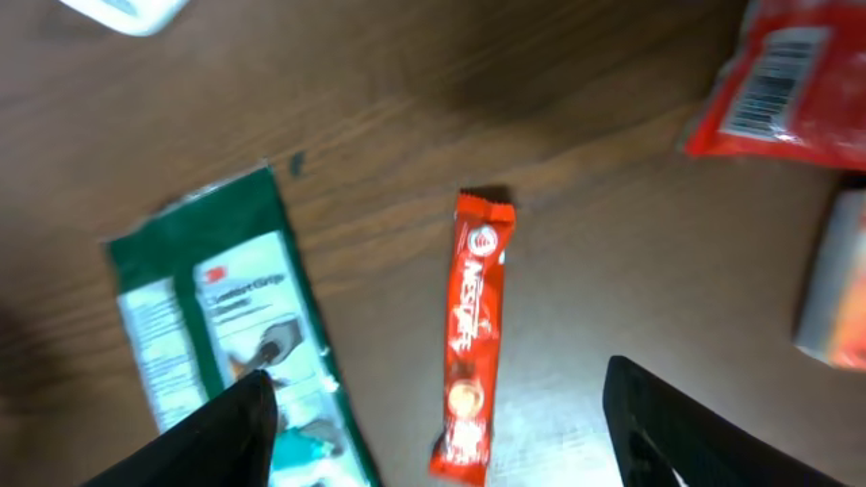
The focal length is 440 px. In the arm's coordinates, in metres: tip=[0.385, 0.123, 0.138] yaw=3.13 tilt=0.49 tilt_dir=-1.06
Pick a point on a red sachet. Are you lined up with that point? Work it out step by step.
Red sachet: at (786, 107)
Where the gripper would land: (497, 306)
Gap right in the picture ≈ 0.118 m
Gap up in the picture ≈ 0.089 m
Picture right, in the arm's axes = (cos(yaw), sin(yaw)) = (cos(3.13), sin(3.13)) = (-1.000, 0.012)
Picture up, in the arm's axes = (-sin(yaw), cos(yaw)) = (-0.012, -1.000)
Move = gap right × picture right + gap up × picture up = 0.118 × (-1.000, 0.012) + 0.089 × (-0.012, -1.000) = (-0.119, -0.088) m
New position = tip + move = (0.385, 0.123) + (-0.119, -0.088) = (0.266, 0.035) m
Length of the move = √((-0.119)² + (-0.088)²) = 0.148 m
Lined up (within 0.02 m)? 0.148 ≥ 0.02, so no
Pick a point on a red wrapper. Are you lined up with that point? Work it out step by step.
Red wrapper: at (485, 218)
Where the gripper would land: (497, 306)
Gap right in the picture ≈ -0.008 m
Gap up in the picture ≈ 0.046 m
Picture right, in the arm's axes = (cos(yaw), sin(yaw)) = (cos(3.13), sin(3.13)) = (-1.000, 0.012)
Picture up, in the arm's axes = (-sin(yaw), cos(yaw)) = (-0.012, -1.000)
Move = gap right × picture right + gap up × picture up = -0.008 × (-1.000, 0.012) + 0.046 × (-0.012, -1.000) = (0.007, -0.046) m
New position = tip + move = (0.385, 0.123) + (0.007, -0.046) = (0.392, 0.077) m
Length of the move = √(0.007² + (-0.046)²) = 0.047 m
Lined up (within 0.02 m)? 0.047 ≥ 0.02, so no
